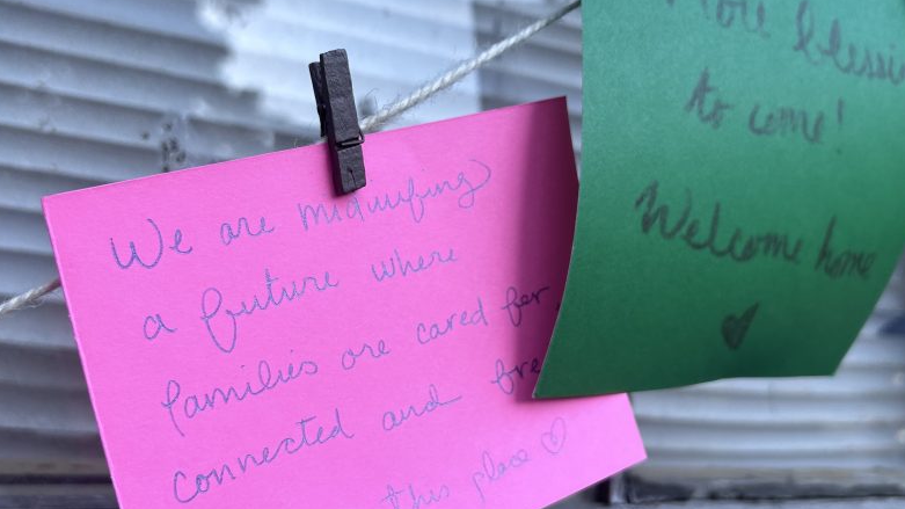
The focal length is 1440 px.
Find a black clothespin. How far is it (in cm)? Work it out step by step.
Position in the image: (340, 120)
Edges: (327, 53), (352, 190)
Size in the image = √((352 - 327)² + (190 - 53)²) = 139 px
Physical size ≈ 3.5 cm
Distance = focal length × physical size / size in the image = 1440 × 3.5 / 139 = 36.3 cm
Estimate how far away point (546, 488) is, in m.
0.38
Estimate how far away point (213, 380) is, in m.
0.34
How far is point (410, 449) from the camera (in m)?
0.36
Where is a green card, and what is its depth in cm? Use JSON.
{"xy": [731, 150], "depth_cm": 39.4}
